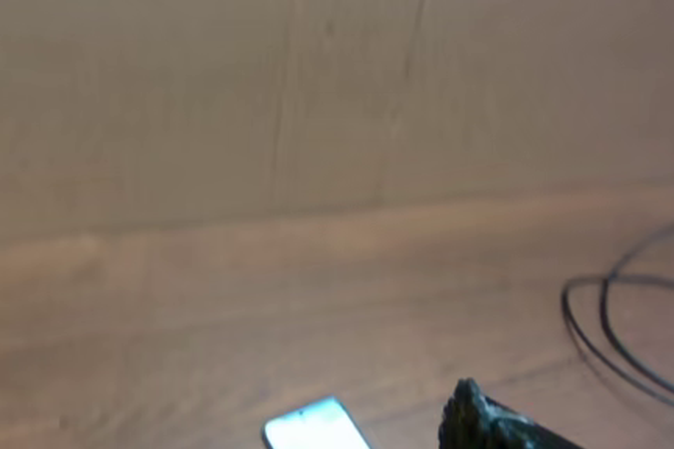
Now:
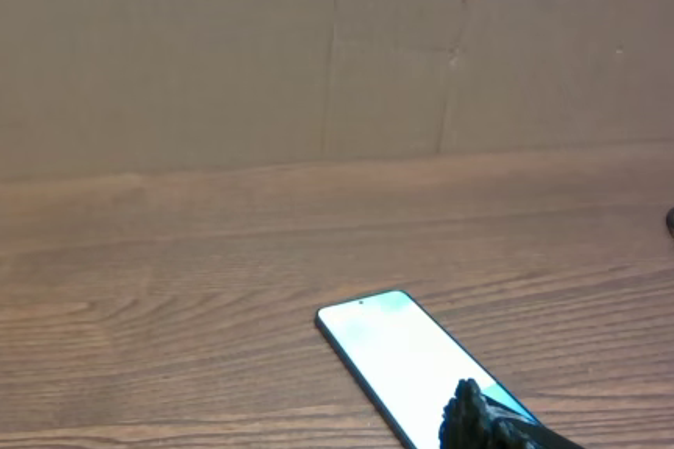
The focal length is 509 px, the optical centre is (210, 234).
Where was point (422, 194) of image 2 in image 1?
[360, 264]
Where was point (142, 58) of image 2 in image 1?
[93, 135]
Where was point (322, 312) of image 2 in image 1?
[268, 426]
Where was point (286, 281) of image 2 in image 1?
[237, 385]
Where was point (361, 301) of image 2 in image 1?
[301, 412]
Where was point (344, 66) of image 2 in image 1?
[291, 136]
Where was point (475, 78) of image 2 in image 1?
[413, 142]
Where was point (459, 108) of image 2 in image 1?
[398, 167]
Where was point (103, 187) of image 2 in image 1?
[61, 257]
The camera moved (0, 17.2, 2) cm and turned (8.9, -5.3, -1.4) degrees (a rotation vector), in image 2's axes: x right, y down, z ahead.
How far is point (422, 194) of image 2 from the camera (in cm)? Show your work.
In image 1: (360, 264)
Lens distortion: small
Without the rotation = (360, 264) rotated by (-8.9, 5.3, 1.4) degrees = (415, 352)
Parallax in y = 352 - 194 = 158 px
Pixels from centre = 352 - 234 = 118 px
Depth = (focal length * move down - pixels from centre * move ahead) / parallax = (509 * 17.2 - 118 * 2) / 158 = (8754.8 - 236) / 158 = 8518.8 / 158 = 53.9 cm
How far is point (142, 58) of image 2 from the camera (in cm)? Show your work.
In image 1: (93, 135)
Lens distortion: small
Without the rotation = (93, 135) rotated by (-8.9, 5.3, 1.4) degrees = (145, 214)
Parallax in y = 214 - 58 = 156 px
Pixels from centre = 214 - 234 = -20 px
Depth = (focal length * move down - pixels from centre * move ahead) / parallax = (509 * 17.2 - (-20) * 2) / 156 = (8754.8 - (-40)) / 156 = 8794.8 / 156 = 56.4 cm
